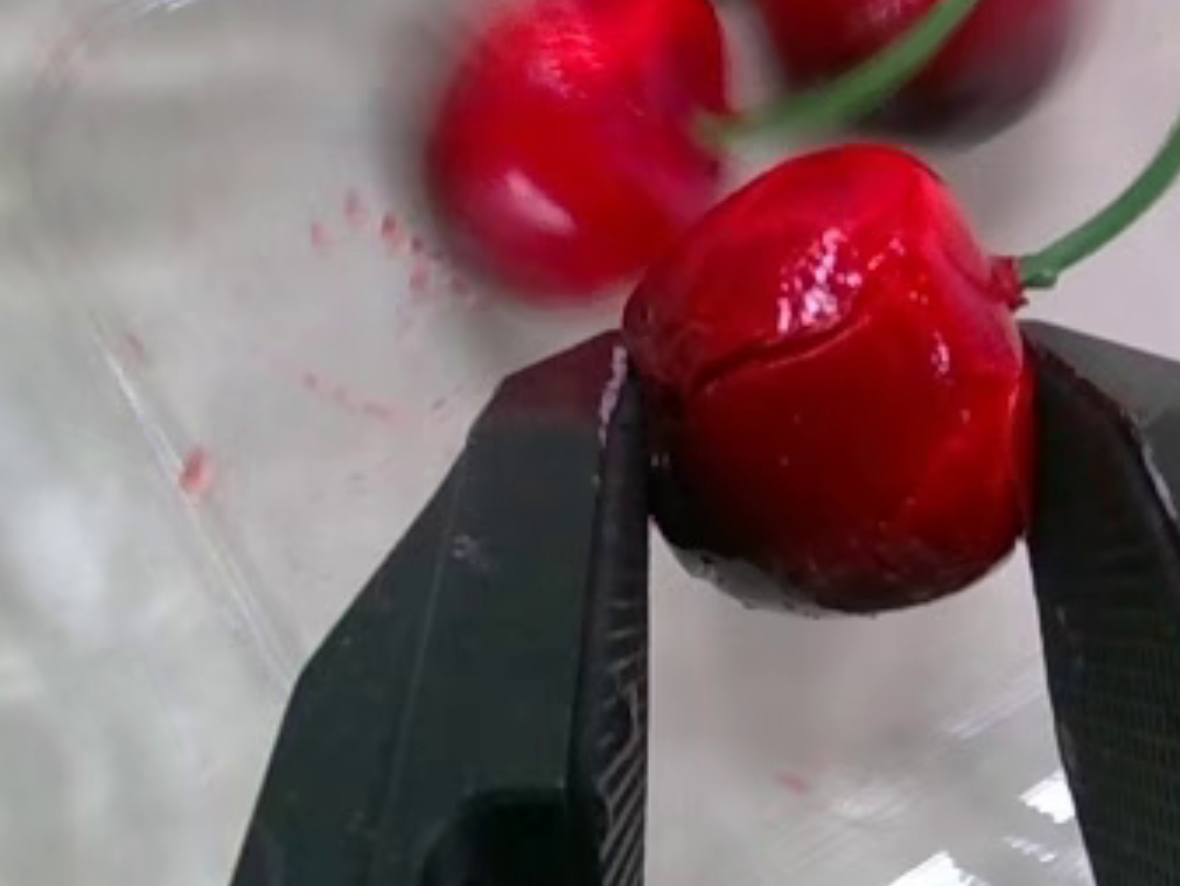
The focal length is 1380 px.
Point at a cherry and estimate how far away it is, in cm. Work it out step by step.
Pixel: (824, 344)
Opposite edges: (798, 160), (871, 609)
Apparent size = sqrt((871 - 798)^2 + (609 - 160)^2) = 455 px
True size: about 3.0 cm
Distance = focal length * true size / apparent size = 1380 * 3.0 / 455 = 9.1 cm
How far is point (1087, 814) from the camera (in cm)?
8.3
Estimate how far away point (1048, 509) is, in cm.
8.8
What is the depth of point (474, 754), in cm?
6.1
